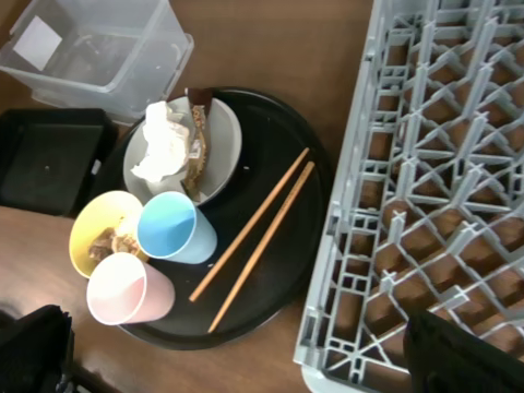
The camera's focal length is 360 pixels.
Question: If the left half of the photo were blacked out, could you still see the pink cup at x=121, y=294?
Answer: No

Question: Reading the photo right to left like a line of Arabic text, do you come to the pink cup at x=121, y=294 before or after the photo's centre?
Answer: After

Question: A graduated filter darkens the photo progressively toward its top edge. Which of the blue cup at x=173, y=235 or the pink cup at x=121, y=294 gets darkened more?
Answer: The blue cup

